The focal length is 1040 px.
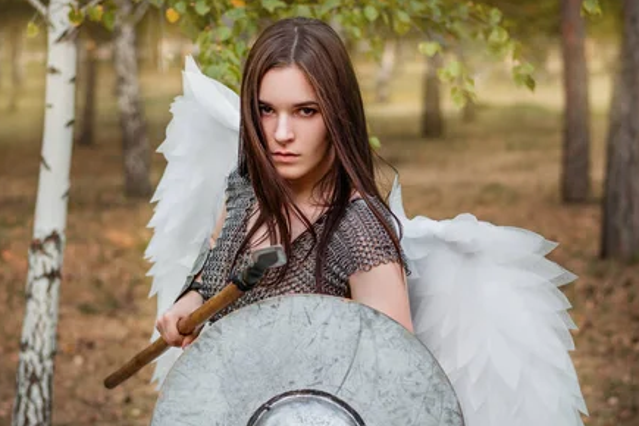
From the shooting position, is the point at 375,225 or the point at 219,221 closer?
the point at 375,225

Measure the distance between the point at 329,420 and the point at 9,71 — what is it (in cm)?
5766

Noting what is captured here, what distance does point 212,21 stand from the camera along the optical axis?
15.0 feet

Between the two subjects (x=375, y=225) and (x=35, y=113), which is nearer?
(x=375, y=225)

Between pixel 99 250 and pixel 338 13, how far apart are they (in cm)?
812

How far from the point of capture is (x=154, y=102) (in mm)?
38471

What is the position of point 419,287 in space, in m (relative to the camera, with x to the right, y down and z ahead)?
(0.28, 0.21, 2.92)

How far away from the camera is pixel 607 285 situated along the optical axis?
1026 cm

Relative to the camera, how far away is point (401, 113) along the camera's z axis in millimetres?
36448

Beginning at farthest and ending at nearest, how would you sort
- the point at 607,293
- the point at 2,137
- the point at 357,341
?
the point at 2,137 > the point at 607,293 > the point at 357,341

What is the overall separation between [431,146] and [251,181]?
23120mm

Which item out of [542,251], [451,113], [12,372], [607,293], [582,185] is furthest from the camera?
[451,113]

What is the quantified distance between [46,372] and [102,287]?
5.55 meters

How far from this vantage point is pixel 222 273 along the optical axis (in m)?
2.67

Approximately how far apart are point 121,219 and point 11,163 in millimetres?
9644

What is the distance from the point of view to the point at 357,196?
250 cm

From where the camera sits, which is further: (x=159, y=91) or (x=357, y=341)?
(x=159, y=91)

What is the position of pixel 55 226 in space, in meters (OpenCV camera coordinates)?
(-1.24, 0.07, 4.84)

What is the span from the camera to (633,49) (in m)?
10.9

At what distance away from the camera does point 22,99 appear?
4269 cm

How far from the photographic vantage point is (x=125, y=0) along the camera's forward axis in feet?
53.1

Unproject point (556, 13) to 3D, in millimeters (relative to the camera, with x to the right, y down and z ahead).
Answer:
(4531, -3815, 20051)

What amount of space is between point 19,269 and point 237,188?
8.94m
